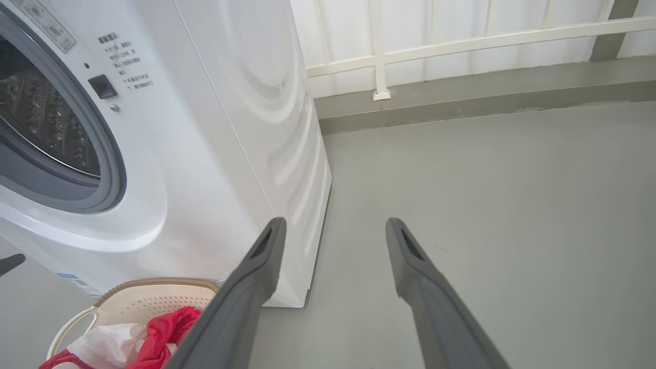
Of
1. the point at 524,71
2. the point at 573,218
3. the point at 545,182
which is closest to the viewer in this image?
the point at 573,218

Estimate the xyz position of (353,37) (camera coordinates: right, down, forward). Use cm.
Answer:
(11.3, -60.3, 102.2)

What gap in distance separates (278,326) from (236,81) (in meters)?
0.464

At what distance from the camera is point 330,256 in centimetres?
61.4

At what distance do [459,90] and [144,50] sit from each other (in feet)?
3.661

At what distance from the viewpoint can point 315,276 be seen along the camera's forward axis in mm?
579

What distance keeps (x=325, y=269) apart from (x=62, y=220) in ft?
1.735

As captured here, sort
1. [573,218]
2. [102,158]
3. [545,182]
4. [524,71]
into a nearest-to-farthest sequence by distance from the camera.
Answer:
[102,158]
[573,218]
[545,182]
[524,71]

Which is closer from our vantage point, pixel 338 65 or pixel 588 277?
pixel 588 277

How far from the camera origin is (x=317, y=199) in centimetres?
65.4

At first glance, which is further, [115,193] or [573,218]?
[573,218]

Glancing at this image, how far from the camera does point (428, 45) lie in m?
0.990

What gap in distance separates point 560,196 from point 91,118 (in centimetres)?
90.7

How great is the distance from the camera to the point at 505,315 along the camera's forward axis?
428 mm

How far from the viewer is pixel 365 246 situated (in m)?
0.612

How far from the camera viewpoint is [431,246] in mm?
573

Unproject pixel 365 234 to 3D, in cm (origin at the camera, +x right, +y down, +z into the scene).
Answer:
(10.1, 13.1, 64.3)

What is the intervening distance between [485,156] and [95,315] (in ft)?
3.437

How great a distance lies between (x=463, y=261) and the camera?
0.525 metres

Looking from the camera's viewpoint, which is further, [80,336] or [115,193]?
[80,336]

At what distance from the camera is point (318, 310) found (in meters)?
0.515

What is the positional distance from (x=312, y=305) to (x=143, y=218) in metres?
0.358

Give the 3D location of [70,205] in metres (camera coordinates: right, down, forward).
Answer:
(-0.442, 0.037, 0.416)
